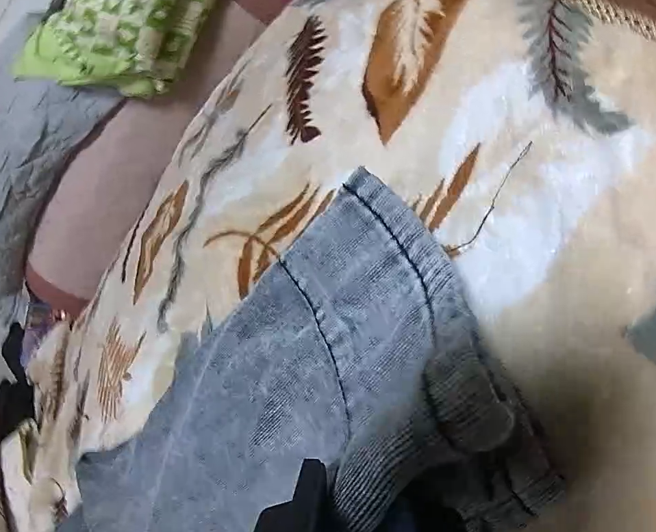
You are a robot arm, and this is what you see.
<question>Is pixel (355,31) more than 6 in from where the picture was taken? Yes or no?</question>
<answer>Yes</answer>
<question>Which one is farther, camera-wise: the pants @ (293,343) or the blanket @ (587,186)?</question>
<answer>pants</answer>
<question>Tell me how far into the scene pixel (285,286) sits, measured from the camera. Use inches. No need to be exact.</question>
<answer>9</answer>
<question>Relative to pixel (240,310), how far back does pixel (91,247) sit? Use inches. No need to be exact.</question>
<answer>18</answer>
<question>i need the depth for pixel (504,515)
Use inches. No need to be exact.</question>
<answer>4</answer>
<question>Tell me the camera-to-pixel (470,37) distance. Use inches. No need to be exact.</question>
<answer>8</answer>
